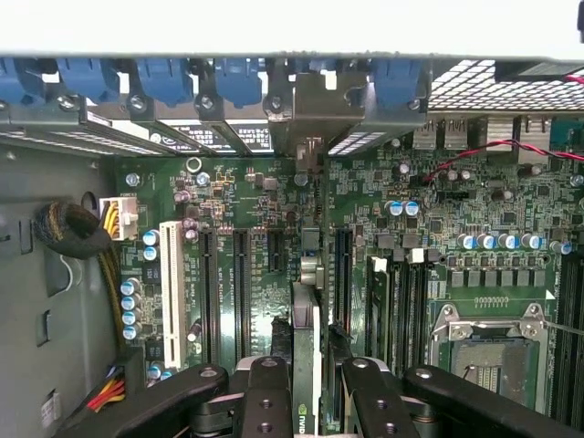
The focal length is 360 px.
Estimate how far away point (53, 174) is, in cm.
16.6
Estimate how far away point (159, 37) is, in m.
0.063
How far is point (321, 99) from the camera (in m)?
0.105
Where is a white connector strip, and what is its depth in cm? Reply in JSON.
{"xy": [171, 230], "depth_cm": 20.3}
